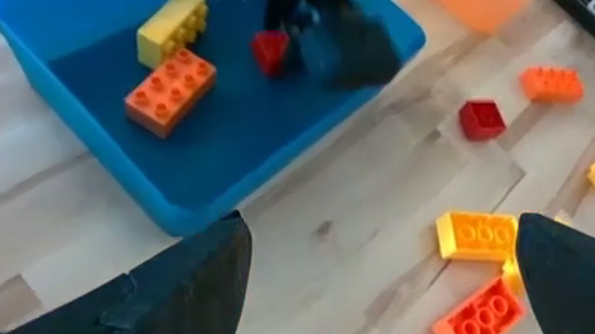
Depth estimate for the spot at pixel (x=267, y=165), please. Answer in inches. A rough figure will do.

12 inches

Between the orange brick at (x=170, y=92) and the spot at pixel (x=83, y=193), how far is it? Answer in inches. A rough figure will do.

3 inches

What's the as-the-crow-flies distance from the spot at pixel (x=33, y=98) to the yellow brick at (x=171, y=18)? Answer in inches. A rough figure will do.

4 inches

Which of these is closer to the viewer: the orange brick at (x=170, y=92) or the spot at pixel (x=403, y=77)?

the orange brick at (x=170, y=92)

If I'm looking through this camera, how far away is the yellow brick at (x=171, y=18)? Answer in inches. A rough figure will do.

14 inches

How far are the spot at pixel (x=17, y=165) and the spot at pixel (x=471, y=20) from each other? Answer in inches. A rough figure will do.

18 inches

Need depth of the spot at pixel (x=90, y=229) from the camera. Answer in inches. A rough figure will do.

12 inches

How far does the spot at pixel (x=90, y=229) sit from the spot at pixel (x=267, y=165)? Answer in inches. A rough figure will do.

5 inches

